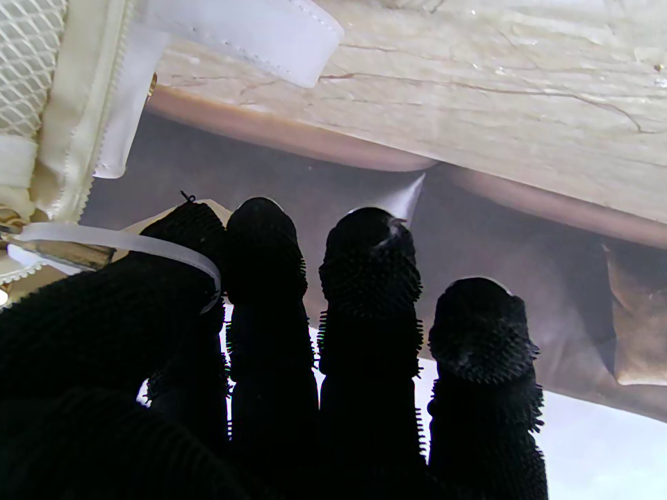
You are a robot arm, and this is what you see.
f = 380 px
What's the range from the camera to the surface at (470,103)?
26.1 cm

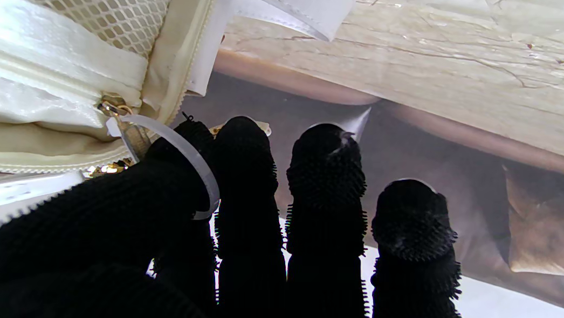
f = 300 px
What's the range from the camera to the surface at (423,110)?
45.7 cm

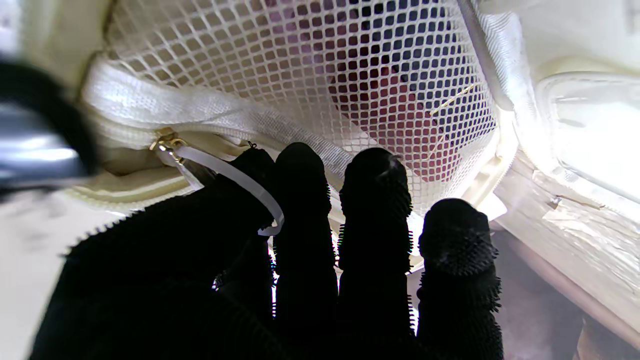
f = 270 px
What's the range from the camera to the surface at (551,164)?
16.1 cm

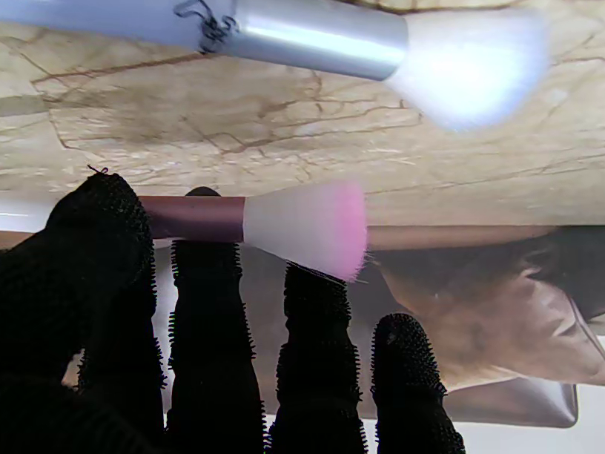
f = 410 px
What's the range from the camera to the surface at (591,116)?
17.7 cm

